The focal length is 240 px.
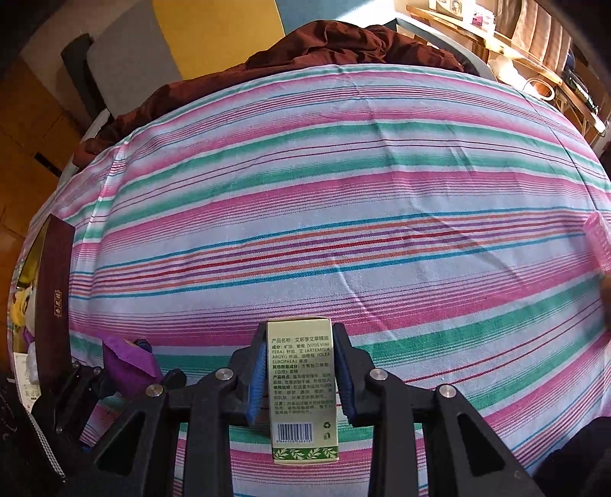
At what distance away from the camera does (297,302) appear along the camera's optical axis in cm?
13.8

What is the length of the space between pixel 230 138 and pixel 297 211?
0.119 meters

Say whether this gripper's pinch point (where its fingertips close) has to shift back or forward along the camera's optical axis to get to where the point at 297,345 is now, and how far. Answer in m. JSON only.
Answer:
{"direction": "back", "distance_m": 0.030}

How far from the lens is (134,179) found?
0.697ft

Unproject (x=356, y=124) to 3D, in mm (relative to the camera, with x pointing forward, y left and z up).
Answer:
(179, -51, 128)

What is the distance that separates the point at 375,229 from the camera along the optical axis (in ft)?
0.475

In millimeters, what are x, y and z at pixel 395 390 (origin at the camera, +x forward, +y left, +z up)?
(68, -33, -42)

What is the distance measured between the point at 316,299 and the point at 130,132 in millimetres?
453

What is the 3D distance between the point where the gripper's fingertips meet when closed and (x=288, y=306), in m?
0.018

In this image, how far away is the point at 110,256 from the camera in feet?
0.590

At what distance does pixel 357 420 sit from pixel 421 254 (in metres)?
0.107

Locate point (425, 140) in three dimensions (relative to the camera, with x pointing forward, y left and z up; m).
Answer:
(0.163, -0.110, 0.110)

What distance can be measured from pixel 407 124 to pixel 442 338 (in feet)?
0.602

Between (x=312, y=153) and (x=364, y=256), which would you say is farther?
(x=312, y=153)

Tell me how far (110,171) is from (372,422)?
399mm

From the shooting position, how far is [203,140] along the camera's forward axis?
20.8 centimetres

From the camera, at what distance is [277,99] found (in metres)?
0.211

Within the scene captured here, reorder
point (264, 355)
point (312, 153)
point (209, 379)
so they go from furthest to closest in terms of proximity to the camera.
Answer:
point (312, 153), point (264, 355), point (209, 379)

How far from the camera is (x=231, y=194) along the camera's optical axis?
0.174m

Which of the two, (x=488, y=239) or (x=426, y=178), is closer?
(x=488, y=239)

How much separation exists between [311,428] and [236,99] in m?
0.321

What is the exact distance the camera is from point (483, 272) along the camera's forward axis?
0.398 feet

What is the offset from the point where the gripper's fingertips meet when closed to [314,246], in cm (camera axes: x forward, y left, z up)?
(1.8, -0.8, 4.9)

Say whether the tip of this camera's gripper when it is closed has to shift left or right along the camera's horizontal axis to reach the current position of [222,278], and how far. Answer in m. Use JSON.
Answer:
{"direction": "left", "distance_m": 0.053}

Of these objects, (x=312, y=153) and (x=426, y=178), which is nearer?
(x=426, y=178)

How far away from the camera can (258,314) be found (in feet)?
0.455

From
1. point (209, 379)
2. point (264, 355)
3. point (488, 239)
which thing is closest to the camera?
point (209, 379)
